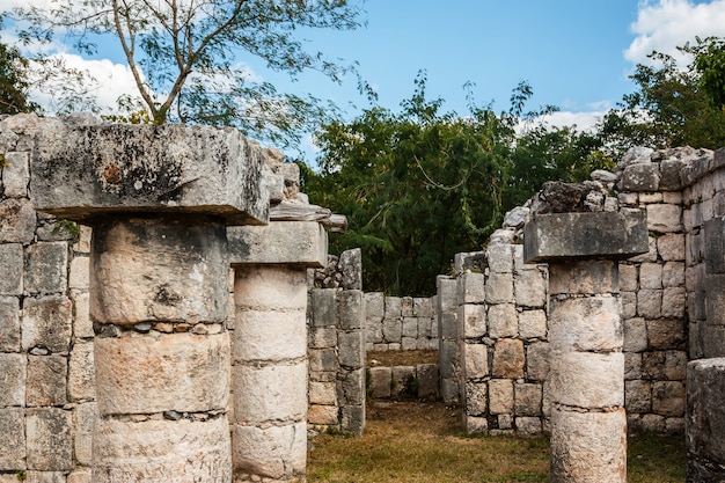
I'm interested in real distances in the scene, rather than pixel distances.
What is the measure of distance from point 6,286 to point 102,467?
433 cm

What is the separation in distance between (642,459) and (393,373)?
5854mm

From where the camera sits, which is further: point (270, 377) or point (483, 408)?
point (483, 408)

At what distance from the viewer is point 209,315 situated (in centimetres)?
364

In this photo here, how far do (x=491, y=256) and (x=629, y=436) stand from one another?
122 inches

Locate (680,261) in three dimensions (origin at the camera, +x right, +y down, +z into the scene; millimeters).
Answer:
(4379, 271, 9938)

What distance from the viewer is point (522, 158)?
2050cm

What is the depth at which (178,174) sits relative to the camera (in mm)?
3252

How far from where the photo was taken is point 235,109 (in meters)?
17.5

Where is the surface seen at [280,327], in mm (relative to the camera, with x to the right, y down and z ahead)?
(-765, 803, 6758)

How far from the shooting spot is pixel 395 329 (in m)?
18.4

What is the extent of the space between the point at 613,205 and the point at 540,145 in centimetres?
1191

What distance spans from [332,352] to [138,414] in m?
7.16

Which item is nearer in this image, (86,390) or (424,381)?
(86,390)

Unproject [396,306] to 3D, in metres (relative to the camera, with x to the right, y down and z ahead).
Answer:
(0.87, 1.65, 18.41)

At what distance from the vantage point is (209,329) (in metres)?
3.67

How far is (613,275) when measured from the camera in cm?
685

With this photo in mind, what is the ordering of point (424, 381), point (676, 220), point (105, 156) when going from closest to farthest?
point (105, 156), point (676, 220), point (424, 381)

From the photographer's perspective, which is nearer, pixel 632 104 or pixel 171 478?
pixel 171 478

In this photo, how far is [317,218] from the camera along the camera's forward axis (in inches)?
257

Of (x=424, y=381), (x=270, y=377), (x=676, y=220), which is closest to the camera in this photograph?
(x=270, y=377)

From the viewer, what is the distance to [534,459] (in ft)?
29.9

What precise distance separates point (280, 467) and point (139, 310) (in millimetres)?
3743
